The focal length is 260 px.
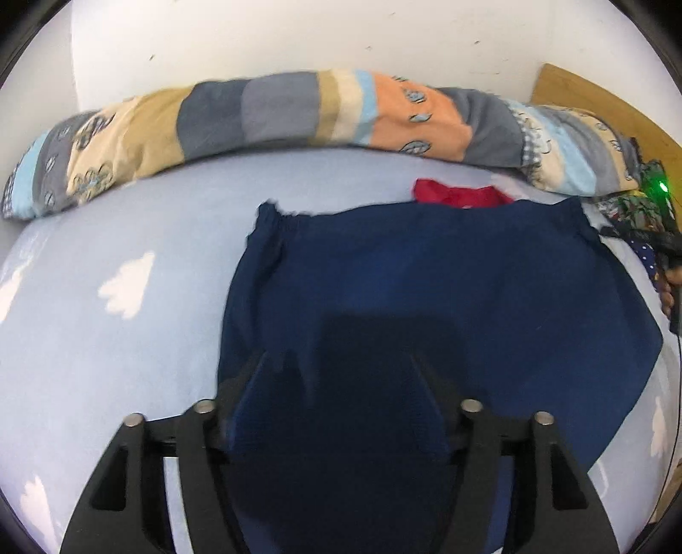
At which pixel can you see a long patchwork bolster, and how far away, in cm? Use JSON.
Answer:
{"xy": [298, 111], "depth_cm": 32.4}

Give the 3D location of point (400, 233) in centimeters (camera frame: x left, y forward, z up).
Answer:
(-5.3, 22.3, 4.6)

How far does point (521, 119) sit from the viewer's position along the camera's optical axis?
349 mm

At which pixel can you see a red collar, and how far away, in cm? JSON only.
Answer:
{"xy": [460, 194], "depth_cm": 31.3}

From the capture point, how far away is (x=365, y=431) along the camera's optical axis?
0.13 m

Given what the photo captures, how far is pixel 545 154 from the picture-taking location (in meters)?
0.37

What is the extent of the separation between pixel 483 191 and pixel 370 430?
34.3 centimetres

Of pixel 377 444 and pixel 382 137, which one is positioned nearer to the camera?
pixel 377 444

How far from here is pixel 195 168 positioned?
1.170 feet

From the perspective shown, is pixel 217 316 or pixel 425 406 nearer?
pixel 425 406

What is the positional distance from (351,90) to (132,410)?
0.48 meters

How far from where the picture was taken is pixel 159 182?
333 mm

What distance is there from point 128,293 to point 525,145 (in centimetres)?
62.6

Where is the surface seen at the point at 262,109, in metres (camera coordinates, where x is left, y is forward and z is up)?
(0.114, 0.314, 0.262)

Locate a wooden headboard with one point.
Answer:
(597, 106)

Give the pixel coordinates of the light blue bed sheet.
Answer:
(106, 333)

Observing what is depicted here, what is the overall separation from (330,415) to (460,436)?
0.09 meters

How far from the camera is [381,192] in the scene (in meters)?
0.32

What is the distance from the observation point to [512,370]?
0.15m

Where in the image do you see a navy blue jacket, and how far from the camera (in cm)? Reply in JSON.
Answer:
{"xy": [426, 272], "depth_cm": 19.7}

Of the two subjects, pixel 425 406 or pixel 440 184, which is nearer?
pixel 425 406

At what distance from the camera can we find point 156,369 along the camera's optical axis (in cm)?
15.7
